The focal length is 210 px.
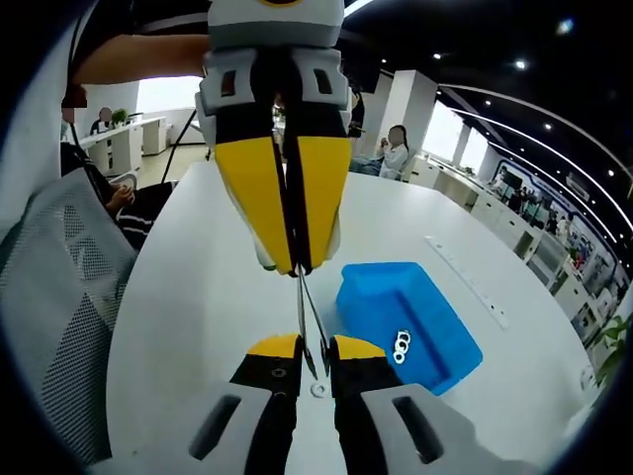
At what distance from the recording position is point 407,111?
3.179 meters

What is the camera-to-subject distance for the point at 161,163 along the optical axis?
2.433 meters

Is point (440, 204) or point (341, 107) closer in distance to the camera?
point (341, 107)

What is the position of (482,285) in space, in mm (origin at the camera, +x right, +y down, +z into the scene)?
(361, 96, 352)

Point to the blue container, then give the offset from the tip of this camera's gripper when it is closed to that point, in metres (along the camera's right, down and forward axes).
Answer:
(396, 298), offset (0.106, 0.018, 0.150)

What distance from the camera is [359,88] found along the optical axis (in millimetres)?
1440

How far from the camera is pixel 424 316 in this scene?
0.240 metres

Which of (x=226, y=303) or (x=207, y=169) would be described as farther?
(x=207, y=169)

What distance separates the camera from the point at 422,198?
0.773 meters

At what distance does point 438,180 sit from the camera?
2677mm

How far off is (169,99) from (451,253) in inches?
190.52

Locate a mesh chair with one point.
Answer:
[59, 298]

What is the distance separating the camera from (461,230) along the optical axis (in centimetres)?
59.9

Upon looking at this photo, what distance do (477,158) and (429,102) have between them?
258.7 centimetres

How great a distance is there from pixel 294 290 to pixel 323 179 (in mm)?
204

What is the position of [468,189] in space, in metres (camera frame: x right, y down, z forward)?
(2.335, -0.819, 2.588)

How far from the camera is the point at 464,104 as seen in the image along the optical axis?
324.9 centimetres

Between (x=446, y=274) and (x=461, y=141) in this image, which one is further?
(x=461, y=141)

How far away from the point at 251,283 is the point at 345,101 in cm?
22.4
